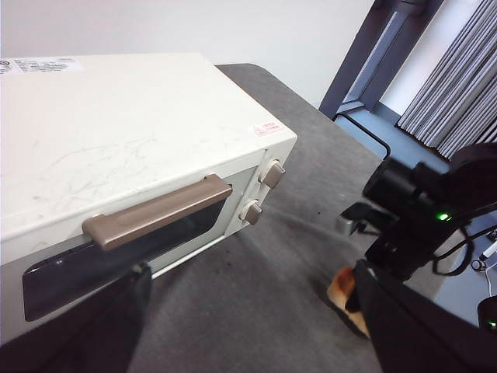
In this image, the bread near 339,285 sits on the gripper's right.
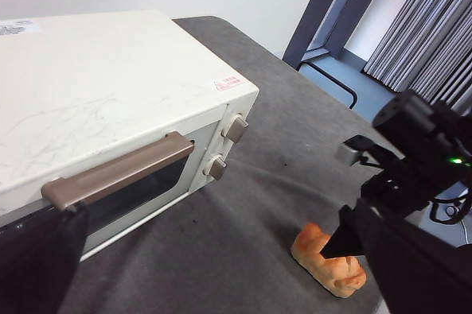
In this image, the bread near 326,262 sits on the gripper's right.
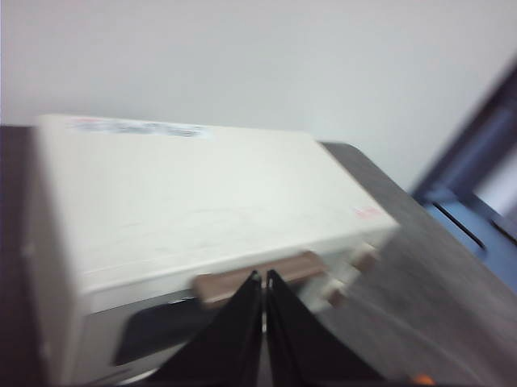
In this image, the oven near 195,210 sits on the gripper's left.
